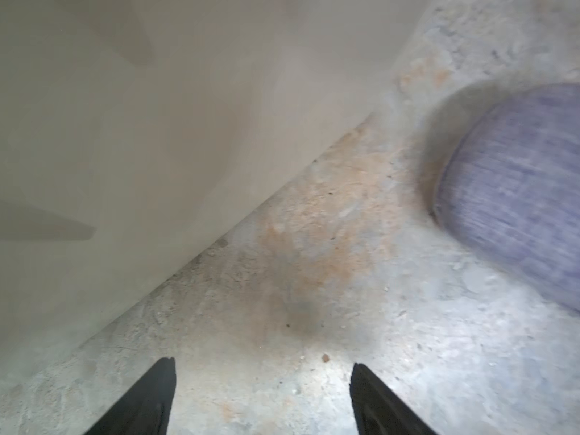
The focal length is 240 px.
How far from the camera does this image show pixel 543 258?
0.089 meters

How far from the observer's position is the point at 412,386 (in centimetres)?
12.1

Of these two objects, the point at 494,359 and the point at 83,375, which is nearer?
the point at 494,359

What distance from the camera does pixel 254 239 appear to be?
0.431 feet

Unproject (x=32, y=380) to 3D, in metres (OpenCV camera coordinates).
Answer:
(-0.191, 0.112, 0.155)

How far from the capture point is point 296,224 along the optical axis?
12.8 cm

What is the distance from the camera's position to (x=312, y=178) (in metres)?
0.127

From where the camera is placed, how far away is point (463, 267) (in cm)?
11.9

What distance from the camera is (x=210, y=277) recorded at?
0.443 ft

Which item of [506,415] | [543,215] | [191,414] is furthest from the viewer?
[191,414]

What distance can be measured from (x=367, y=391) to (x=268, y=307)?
6.2cm

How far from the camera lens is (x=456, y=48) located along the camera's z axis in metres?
0.119

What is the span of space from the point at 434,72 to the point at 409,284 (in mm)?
92

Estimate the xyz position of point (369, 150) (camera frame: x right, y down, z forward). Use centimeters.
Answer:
(3.8, -3.0, 12.4)

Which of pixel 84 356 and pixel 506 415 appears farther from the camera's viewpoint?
pixel 84 356

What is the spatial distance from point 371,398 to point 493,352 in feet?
0.247

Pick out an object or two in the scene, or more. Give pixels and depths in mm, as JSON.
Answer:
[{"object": "lilac case", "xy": [535, 196], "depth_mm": 89}]

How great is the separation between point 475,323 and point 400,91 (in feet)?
0.346
